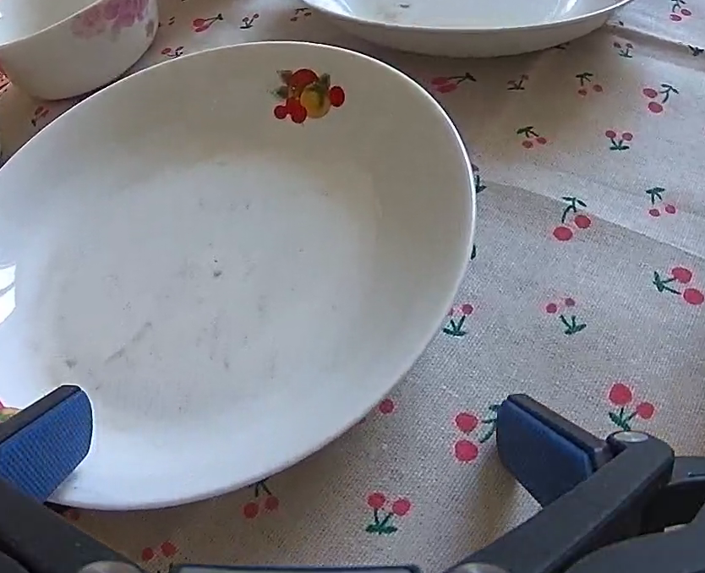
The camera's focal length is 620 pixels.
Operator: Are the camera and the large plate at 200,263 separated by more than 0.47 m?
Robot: Nope
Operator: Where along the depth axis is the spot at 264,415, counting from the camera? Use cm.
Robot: 16.7 cm
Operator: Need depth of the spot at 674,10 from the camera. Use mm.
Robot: 253 mm
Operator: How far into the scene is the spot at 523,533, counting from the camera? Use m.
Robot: 0.065 m
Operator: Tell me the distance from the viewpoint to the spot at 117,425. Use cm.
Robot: 16.9 cm
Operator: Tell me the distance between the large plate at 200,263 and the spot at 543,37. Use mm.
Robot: 151 mm
